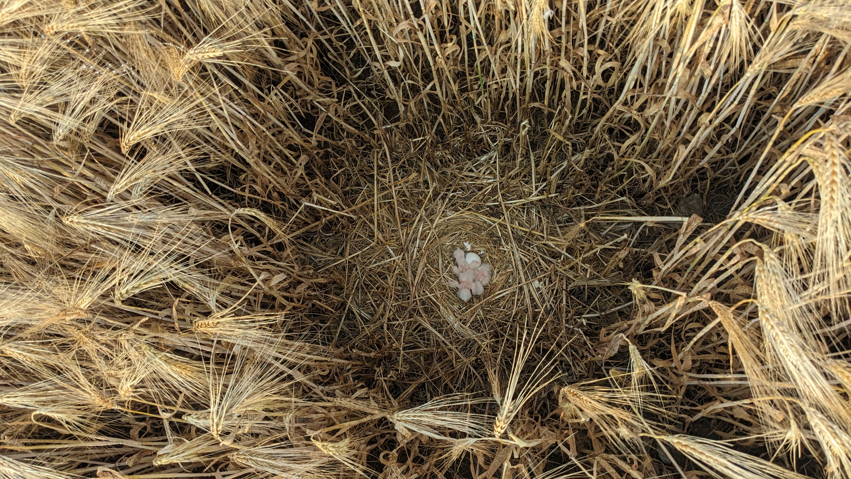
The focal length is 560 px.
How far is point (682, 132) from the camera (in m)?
1.28
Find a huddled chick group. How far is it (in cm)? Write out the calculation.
Location: (470, 274)
Opposite edges: (467, 252), (471, 296)
Span in pixels = √((471 - 467)² + (296 - 252)²) = 44 px
Physical span ≈ 12.0 cm
Depth = focal length × physical span / span in pixels = 560 × 12.0 / 44 = 152.7 cm
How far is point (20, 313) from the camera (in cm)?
107.6
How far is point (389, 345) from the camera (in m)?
1.49
